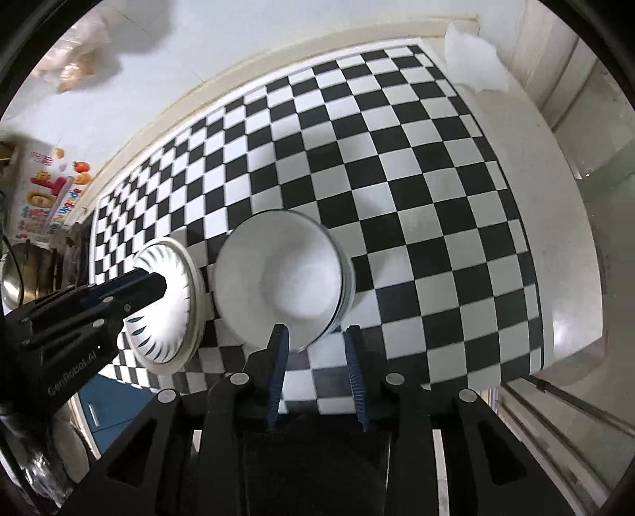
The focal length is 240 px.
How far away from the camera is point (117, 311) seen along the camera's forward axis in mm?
110

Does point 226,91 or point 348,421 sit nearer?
point 348,421

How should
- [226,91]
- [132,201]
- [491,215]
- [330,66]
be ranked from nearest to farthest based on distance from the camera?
[491,215] → [330,66] → [226,91] → [132,201]

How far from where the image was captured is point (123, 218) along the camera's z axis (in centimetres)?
43.2

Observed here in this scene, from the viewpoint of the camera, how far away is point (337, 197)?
10.97 inches

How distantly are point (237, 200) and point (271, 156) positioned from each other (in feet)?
0.254

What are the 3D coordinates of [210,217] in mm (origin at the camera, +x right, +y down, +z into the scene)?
(-155, -78, 335)

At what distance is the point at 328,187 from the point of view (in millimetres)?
283

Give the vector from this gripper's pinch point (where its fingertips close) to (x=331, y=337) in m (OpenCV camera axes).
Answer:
(0.017, 0.038, 0.135)

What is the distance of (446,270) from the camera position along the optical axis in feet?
0.768

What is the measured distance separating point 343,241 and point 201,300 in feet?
0.617

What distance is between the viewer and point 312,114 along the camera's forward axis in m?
0.302

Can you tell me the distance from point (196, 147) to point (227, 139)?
75 millimetres

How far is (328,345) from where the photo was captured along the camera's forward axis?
26.5cm

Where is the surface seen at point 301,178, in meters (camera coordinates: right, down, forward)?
(-0.018, -0.116, 0.296)

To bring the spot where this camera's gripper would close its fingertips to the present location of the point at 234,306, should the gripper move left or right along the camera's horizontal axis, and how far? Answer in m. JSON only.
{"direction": "left", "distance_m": 0.068}

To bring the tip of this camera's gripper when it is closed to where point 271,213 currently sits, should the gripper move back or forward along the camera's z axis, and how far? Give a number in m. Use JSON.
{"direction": "forward", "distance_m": 0.057}

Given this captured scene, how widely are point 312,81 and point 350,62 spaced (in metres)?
0.075

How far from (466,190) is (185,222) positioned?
404 mm

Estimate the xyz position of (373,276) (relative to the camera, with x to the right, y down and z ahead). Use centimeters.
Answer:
(6.2, 0.6, 25.8)

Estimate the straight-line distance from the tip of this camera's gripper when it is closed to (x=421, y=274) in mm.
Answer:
162

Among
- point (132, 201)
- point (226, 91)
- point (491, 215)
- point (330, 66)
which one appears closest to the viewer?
point (491, 215)

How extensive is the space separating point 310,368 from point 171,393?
0.723 ft

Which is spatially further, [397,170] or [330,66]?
[330,66]

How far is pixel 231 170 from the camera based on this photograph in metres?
0.334

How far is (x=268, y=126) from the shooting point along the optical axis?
323 mm

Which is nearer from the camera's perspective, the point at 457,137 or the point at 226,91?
the point at 457,137
